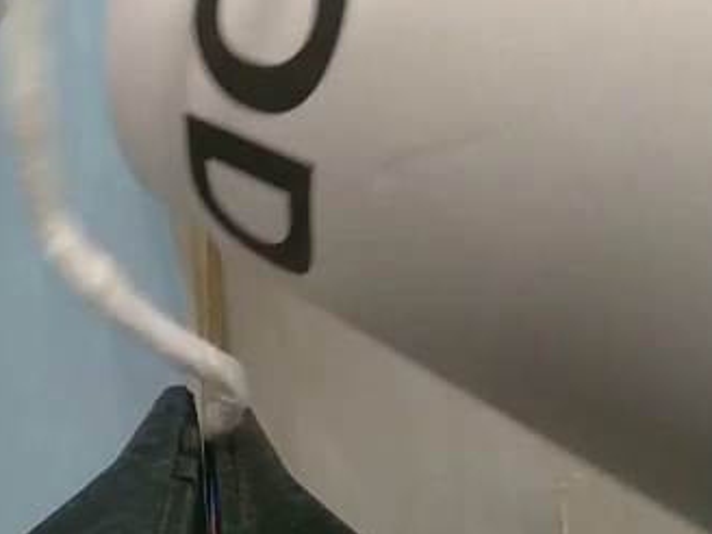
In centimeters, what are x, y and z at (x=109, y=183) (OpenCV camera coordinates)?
(-4.5, -1.5, 16.8)

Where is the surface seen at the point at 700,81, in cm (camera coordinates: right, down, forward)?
(2.5, -1.3, 7.3)

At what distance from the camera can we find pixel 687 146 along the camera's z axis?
2.92 inches

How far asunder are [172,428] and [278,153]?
0.149 feet

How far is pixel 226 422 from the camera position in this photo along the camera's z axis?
0.13 metres

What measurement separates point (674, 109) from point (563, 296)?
0.060ft

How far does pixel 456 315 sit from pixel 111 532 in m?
0.04

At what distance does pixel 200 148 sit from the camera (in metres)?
0.10

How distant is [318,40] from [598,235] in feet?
0.10

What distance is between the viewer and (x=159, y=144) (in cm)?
10.7

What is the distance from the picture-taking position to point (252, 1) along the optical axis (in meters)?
0.09

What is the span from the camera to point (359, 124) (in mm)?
89

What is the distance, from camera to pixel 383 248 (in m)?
0.09

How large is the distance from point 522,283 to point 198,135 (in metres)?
0.04

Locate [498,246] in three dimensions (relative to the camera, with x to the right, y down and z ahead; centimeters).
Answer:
(1.2, -0.2, 8.6)

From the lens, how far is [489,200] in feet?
0.28

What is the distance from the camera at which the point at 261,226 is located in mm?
103
